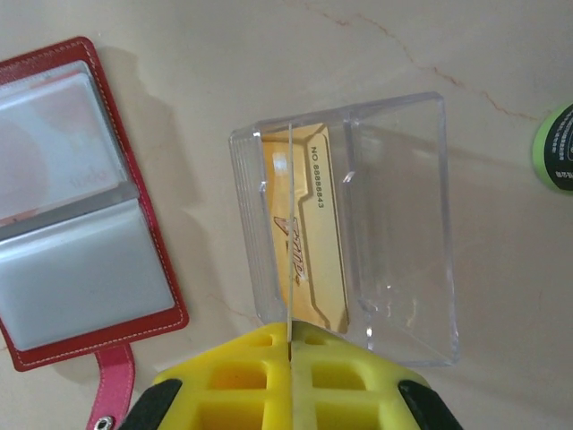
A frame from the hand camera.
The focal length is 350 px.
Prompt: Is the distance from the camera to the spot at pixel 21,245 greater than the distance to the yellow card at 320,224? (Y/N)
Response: Y

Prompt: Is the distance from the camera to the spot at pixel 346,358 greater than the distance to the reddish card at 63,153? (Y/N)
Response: N

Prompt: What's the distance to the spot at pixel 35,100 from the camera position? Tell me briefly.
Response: About 17.1 cm.

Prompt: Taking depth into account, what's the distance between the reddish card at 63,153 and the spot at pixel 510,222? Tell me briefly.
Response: Roughly 23.6 cm.

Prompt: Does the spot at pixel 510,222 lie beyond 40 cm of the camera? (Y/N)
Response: N

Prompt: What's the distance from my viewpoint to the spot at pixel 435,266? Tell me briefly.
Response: It's about 19.3 cm away.

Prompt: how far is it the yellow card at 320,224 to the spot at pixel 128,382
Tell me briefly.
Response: 14.5 cm or so.

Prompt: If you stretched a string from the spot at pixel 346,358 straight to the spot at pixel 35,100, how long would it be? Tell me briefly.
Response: Estimated: 18.9 cm.

